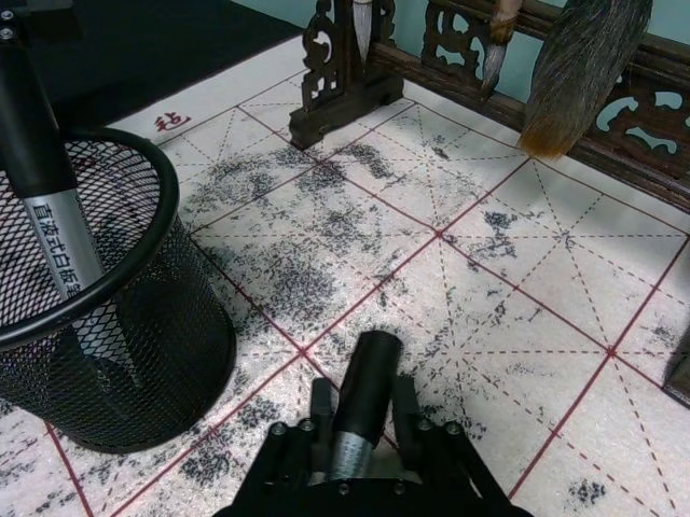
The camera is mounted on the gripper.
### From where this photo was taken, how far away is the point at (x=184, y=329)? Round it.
About 0.15 m

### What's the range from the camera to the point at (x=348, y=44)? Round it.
About 0.26 m

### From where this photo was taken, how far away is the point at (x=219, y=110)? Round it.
About 0.33 m

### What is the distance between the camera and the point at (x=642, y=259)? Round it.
About 0.22 m

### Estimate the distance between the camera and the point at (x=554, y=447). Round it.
About 0.17 m

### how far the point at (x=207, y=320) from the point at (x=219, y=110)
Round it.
About 0.22 m

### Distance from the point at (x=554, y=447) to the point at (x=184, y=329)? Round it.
About 0.15 m

